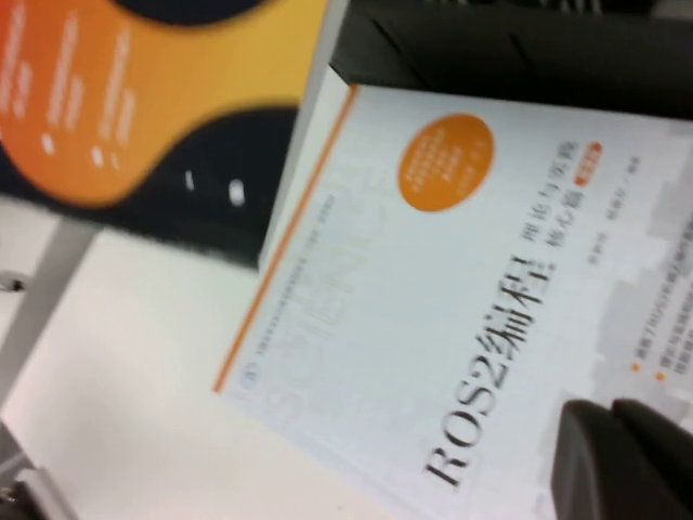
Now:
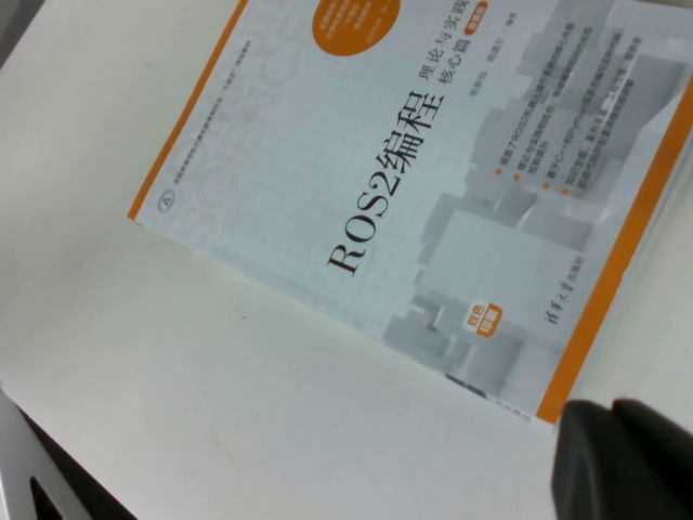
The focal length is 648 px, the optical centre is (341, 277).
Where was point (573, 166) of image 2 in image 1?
out of view
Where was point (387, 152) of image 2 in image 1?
[488, 331]
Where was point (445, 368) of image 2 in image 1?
out of view
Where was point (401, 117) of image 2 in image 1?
[502, 288]
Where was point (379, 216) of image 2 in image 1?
[484, 414]
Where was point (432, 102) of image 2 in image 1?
[541, 270]
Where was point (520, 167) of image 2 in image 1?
[663, 363]
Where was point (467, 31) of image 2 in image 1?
[578, 181]
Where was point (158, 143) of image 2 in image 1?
[251, 291]
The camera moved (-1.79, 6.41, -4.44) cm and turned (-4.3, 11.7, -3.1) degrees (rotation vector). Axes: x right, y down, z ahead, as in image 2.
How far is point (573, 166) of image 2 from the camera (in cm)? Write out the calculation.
In image 1: out of view, so can't triangulate
Depth by eye ≈ 27.7 cm
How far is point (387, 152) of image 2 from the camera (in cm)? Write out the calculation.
In image 1: (488, 331)
Lens distortion: small
Corrected for the turn = (488, 331) rotated by (4.3, -11.7, 3.1) degrees = (351, 286)
Disparity in y = 286 - 152 = 134 px
Pixels from centre = 286 - 277 = 9 px
Depth = (focal length * move down - pixels from centre * move ahead) / disparity = (648 * 6.41 - 9 * (-4.44)) / 134 = (4153.68 - (-39.96)) / 134 = 4193.64 / 134 = 31.3 cm
